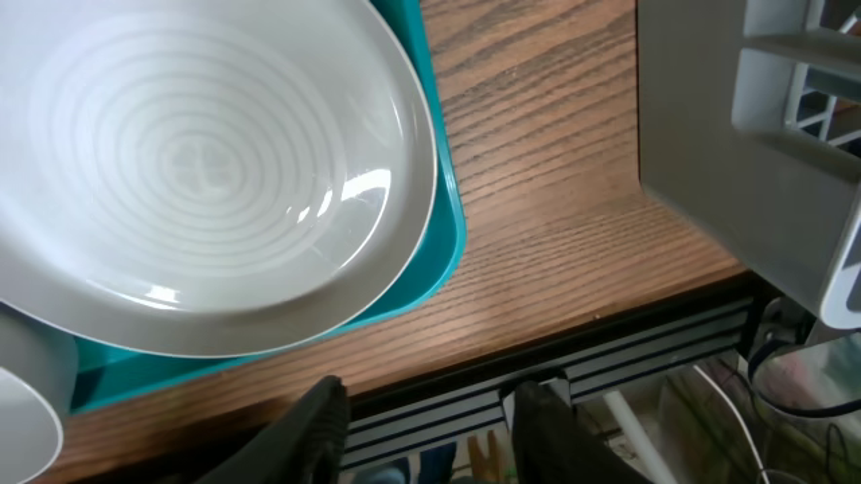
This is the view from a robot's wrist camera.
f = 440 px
1. Which way should the camera pan to bring the white cup at (36, 348) to the middle of the frame: right or left?
left
2. Would shifting the gripper slightly leftward, as seen by the camera, bring it nearer to the white cup at (36, 348)?
yes
